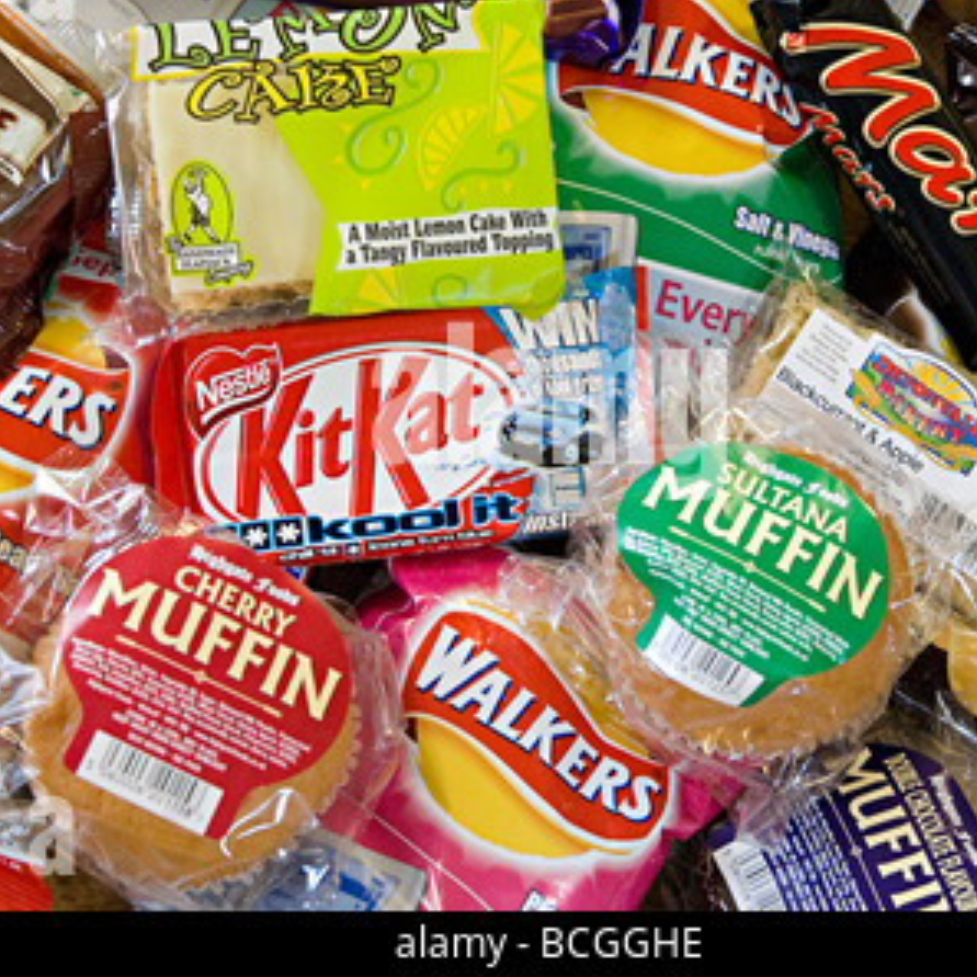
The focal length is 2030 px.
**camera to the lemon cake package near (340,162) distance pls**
532mm.

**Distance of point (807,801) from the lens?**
545mm.

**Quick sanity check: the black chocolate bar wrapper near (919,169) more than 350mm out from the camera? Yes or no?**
Yes.

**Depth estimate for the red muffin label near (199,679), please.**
502mm.

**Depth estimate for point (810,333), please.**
552mm.

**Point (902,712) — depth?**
570mm.

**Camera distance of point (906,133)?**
554mm.

